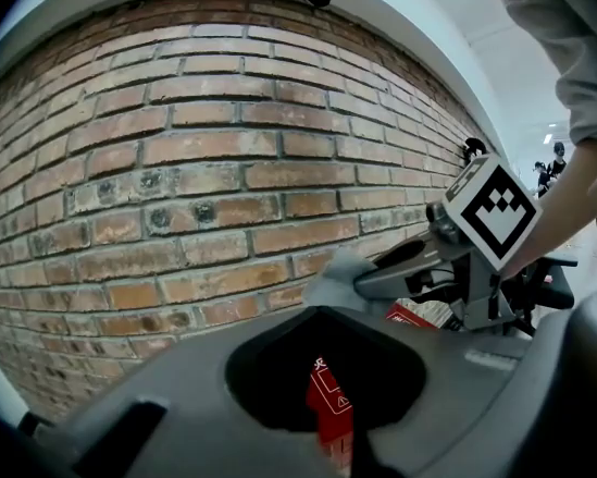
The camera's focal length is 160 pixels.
Prompt: Let me know the depth of the spot at x=452, y=194. Tell me briefly.
Response: That's 109 millimeters.

Prompt: Which is nearer to the camera, would you say: the spot at x=314, y=234 or the spot at x=381, y=245? Tell me briefly.
Response: The spot at x=314, y=234 is nearer.

Prompt: Depth of the spot at x=364, y=332 from the viewer? Tell me briefly.
Response: I'd say 71 millimeters.

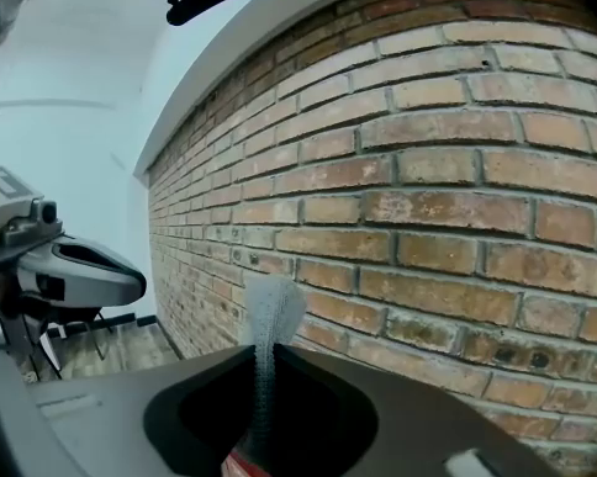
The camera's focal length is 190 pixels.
Prompt: Let me know the depth of the spot at x=368, y=290. Tell me briefly.
Response: That's 289 millimeters.

Prompt: Which is nearer to the camera, would you say: the spot at x=193, y=281 or the spot at x=364, y=224? Tell me briefly.
Response: The spot at x=364, y=224 is nearer.

Prompt: Depth of the spot at x=434, y=259 from the viewer? Tell me briefly.
Response: I'd say 233 millimeters.

